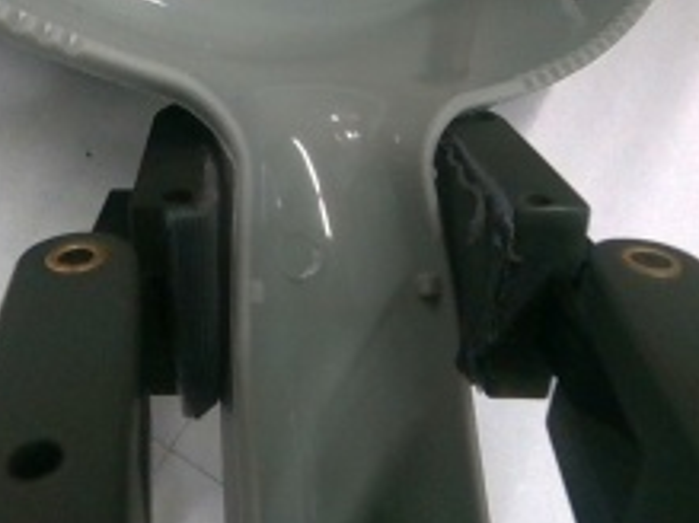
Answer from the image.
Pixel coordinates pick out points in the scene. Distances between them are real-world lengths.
Straight-line distance, the spot at <355, 81> to the spot at <75, 81>: 1.8 inches.
Comparing the spot at <534, 180> with the spot at <75, 81>, the nearer to the camera is the spot at <534, 180>.
The camera's distance to the spot at <429, 116> comes out to 3.7 inches.
The estimated depth of the spot at <355, 81> from the camera is 4.1 inches.
The range offset of the spot at <649, 208> beyond the spot at <480, 339> is 2.9 inches.
From the look of it, the spot at <419, 515> is 3.2 inches from the camera.
Between the spot at <480, 339> and the spot at <534, 180>, the distance is 0.8 inches.
